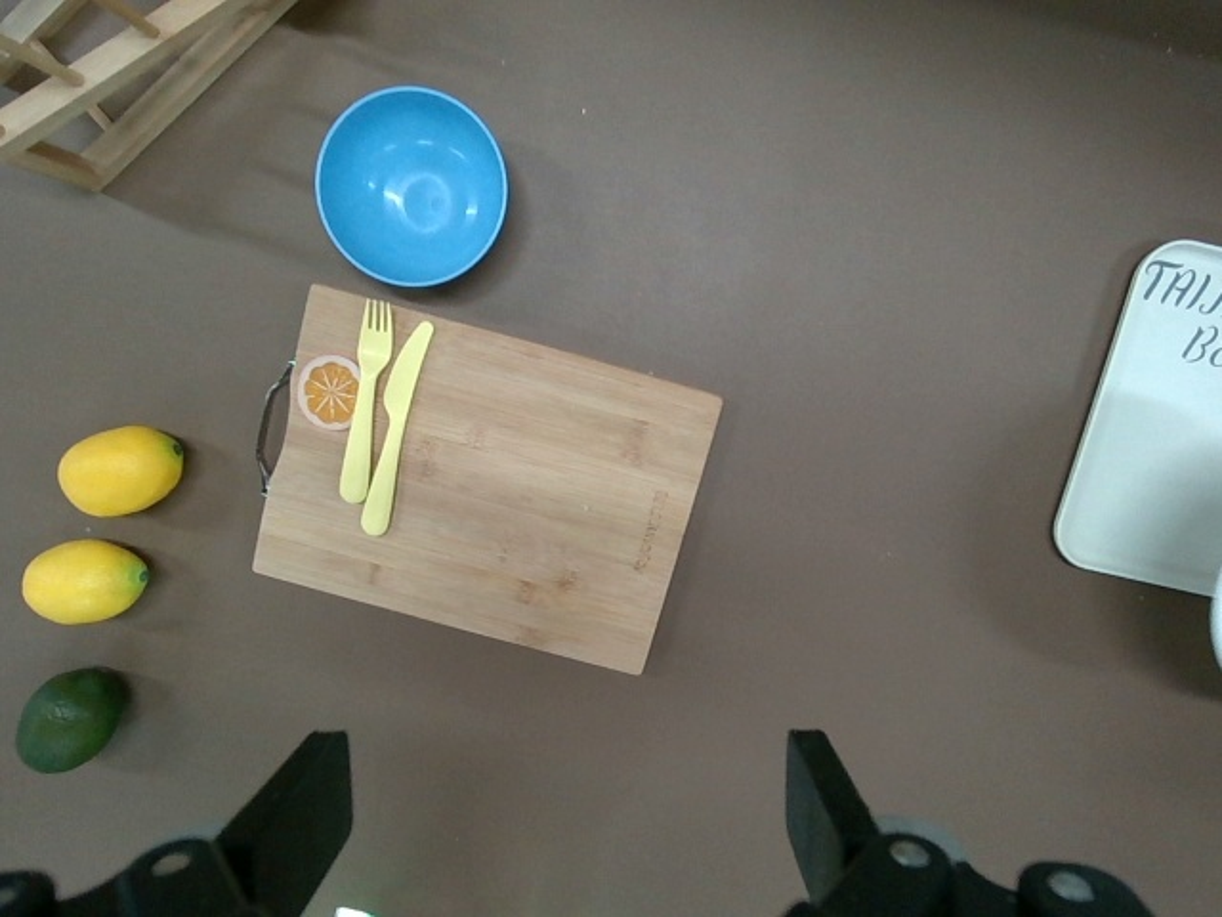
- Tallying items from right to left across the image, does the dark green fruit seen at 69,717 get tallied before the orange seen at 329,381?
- no
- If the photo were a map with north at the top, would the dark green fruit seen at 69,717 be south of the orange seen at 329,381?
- yes
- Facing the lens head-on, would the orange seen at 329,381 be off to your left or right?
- right
